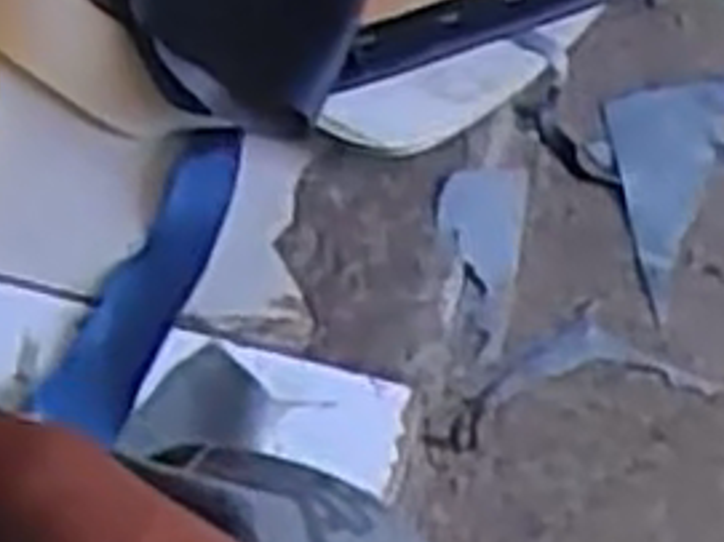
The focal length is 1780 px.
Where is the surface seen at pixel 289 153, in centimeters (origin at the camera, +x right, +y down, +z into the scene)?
(-3.8, -6.2, 93.2)

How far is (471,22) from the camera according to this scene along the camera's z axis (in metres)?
0.95

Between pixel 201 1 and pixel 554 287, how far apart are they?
237 mm

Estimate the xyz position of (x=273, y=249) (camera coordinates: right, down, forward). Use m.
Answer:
(-0.045, -0.011, 0.907)

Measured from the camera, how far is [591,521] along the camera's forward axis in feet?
2.79

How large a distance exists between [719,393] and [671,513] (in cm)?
7.2

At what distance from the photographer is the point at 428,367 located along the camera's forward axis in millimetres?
875

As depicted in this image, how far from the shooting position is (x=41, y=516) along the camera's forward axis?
338mm

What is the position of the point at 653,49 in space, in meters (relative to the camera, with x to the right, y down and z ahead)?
(0.165, -0.126, 1.007)

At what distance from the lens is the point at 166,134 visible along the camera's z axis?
3.083 ft

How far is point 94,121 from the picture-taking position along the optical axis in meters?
0.95

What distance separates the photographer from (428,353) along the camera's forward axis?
876 mm

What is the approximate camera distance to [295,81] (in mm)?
887

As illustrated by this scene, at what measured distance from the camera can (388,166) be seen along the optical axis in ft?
3.08

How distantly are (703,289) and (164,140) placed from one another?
0.961 feet
